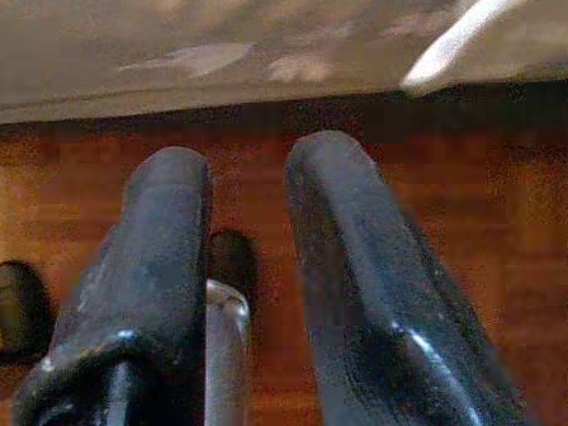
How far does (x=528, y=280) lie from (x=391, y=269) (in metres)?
0.750

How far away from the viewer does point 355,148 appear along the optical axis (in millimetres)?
91

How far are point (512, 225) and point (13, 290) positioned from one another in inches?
26.55

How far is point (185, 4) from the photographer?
0.287m

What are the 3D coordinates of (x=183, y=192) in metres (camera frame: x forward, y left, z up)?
(0.075, 0.015, 0.003)

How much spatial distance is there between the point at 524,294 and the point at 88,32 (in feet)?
2.176

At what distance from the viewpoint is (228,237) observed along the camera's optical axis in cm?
65.6

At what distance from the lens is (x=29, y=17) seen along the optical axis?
28.6 centimetres

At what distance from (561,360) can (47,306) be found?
0.709m

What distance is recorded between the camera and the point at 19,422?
61 mm

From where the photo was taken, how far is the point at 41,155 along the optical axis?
64.7cm

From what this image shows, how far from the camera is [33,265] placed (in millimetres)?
651

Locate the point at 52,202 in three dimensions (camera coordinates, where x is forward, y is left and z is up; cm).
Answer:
(65.3, 30.7, 1.4)

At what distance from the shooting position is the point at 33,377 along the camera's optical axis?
2.43 inches

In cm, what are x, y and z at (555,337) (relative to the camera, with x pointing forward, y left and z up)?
(74.5, -37.5, -17.3)

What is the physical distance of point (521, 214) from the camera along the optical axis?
2.394 feet

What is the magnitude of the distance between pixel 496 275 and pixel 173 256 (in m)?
0.736
